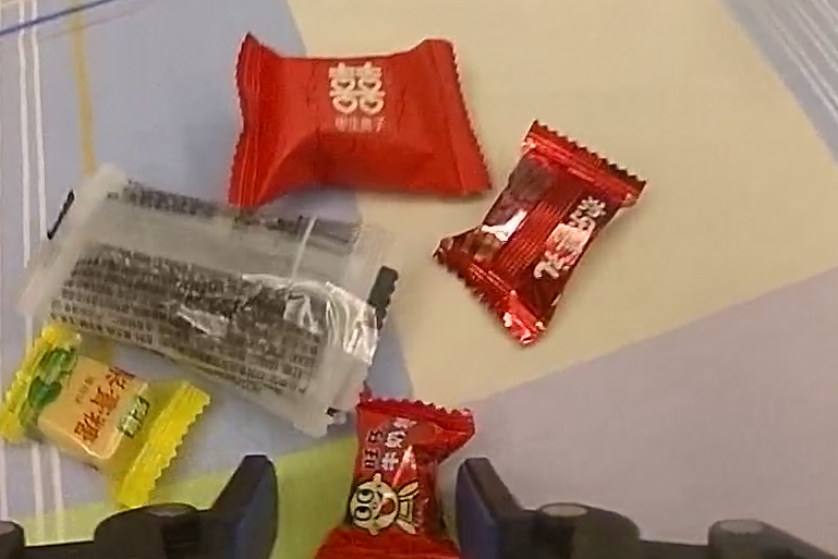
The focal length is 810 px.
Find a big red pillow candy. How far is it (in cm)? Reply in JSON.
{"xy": [356, 123], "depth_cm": 20.0}
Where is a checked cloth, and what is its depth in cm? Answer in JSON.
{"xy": [717, 45], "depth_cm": 24.4}
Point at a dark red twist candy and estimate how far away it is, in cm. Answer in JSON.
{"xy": [542, 232], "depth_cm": 19.3}
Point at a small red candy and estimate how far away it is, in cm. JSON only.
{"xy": [396, 497], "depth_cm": 16.1}
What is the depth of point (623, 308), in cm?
19.6
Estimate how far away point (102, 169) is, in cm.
20.8
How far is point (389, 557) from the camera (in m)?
0.16
